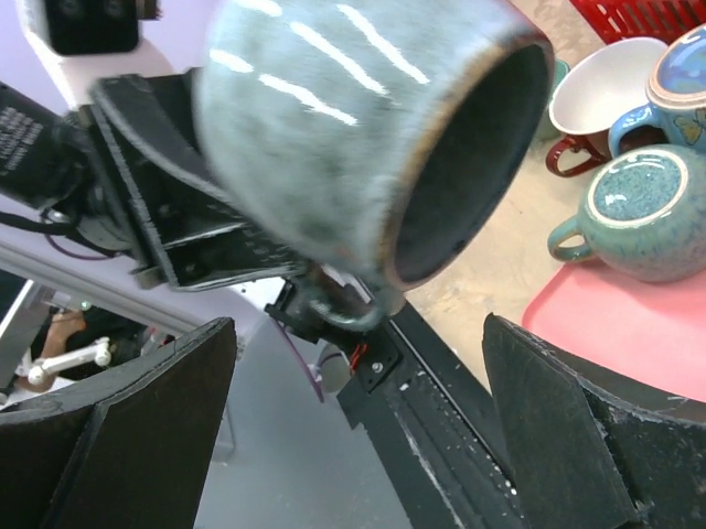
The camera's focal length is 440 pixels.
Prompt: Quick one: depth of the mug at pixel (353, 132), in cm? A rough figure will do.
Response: The camera is 9 centimetres from the mug at pixel (353, 132).

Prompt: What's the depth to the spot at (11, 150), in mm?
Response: About 224 millimetres from the camera.

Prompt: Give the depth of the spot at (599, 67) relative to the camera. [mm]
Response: Maybe 445 millimetres.

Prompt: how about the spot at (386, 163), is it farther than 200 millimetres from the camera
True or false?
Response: false

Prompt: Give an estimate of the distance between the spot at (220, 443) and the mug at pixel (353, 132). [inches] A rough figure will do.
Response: Around 30 inches.

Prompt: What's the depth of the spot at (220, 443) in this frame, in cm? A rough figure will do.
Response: It's 74 centimetres away.

